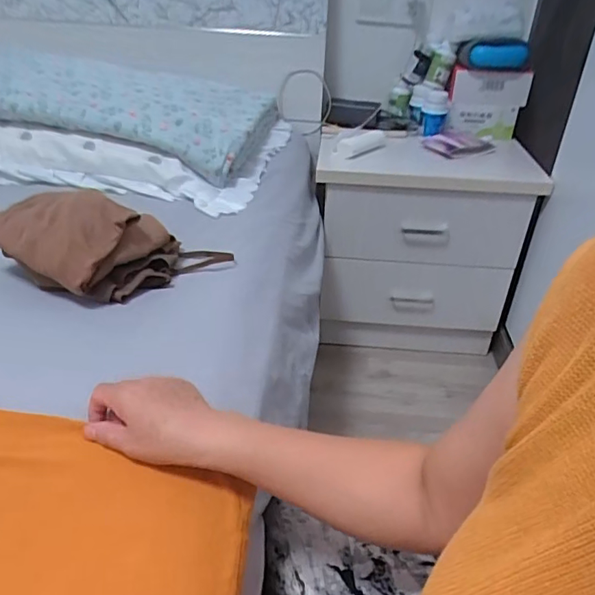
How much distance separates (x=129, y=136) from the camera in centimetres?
90.5

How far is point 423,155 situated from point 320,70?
1.098ft

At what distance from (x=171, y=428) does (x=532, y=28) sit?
1.212 m

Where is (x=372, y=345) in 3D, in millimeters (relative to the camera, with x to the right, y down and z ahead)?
(196, 124, 1326)

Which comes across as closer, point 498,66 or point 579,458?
point 579,458

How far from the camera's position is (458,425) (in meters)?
0.362

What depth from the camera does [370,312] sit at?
124.5cm

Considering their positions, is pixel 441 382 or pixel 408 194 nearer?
pixel 408 194

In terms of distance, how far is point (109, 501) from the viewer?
415mm

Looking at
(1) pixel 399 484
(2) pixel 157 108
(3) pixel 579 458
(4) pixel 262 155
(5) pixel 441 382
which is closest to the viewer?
(3) pixel 579 458

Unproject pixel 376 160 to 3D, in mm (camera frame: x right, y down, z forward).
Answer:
(174, -302, 1120)

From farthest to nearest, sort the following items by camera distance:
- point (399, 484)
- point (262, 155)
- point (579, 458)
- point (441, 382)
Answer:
point (441, 382) → point (262, 155) → point (399, 484) → point (579, 458)

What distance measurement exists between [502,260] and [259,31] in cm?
74.1

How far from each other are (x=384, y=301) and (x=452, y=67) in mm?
566

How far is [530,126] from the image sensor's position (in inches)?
48.21

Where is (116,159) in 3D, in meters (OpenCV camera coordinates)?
(-0.318, -0.242, 0.898)

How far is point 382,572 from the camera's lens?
1.619 feet

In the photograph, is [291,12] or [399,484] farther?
[291,12]

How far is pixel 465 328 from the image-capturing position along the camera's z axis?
1.264 meters

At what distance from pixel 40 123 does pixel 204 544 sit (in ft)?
2.651

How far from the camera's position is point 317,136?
1.304 m

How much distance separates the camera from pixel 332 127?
4.030ft

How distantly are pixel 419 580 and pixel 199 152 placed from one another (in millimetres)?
736
